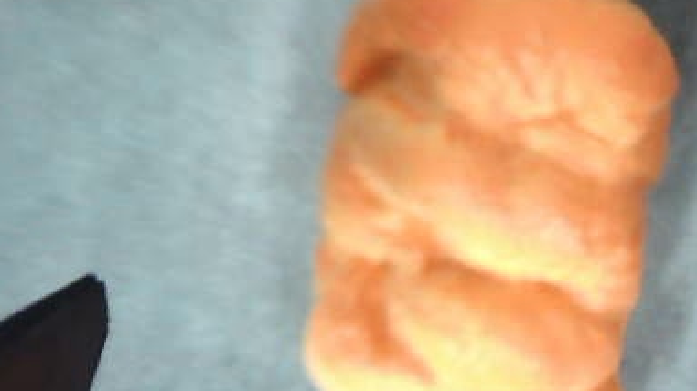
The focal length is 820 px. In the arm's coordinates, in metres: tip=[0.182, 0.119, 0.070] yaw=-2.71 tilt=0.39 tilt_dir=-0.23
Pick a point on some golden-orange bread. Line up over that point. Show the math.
Golden-orange bread: pixel (485, 251)
Going straight down, the gripper lands at: (418, 294)
Gap right in the picture ≈ 0.009 m
Gap up in the picture ≈ 0.008 m
Picture right, in the arm's axes = (cos(yaw), sin(yaw)) = (cos(-2.71), sin(-2.71)) = (-0.908, -0.418)
Picture up, in the arm's axes = (-sin(yaw), cos(yaw)) = (0.418, -0.908)
Move = gap right × picture right + gap up × picture up = 0.009 × (-0.908, -0.418) + 0.008 × (0.418, -0.908) = (-0.005, -0.011) m
New position = tip + move = (0.182, 0.119) + (-0.005, -0.011) = (0.177, 0.108) m
Length of the move = √((-0.005)² + (-0.011)²) = 0.012 m
Lined up already (within 0.02 m)? 0.012 < 0.02, so yes
